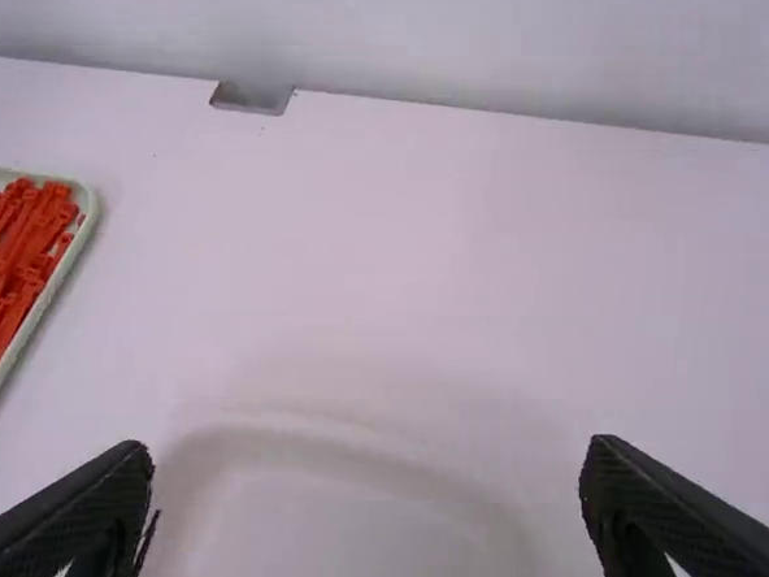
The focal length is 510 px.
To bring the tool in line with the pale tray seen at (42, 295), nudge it left.
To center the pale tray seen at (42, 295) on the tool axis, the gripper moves 20.4 centimeters to the left and 7.3 centimeters down.
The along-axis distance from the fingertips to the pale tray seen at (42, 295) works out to 20.8 centimeters.
